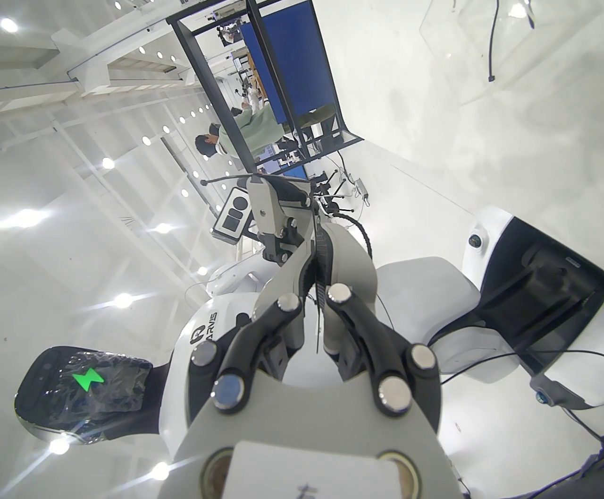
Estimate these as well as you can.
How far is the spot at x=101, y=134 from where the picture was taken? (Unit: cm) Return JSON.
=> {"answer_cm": 344.9}
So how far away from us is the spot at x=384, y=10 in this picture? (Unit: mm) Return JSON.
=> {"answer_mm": 303}
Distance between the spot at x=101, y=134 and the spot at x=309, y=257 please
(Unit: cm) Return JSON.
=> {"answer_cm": 516.3}
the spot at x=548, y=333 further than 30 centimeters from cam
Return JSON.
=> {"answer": true}
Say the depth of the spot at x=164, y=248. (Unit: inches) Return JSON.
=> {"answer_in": 156.9}
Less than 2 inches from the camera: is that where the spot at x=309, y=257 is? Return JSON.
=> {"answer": false}
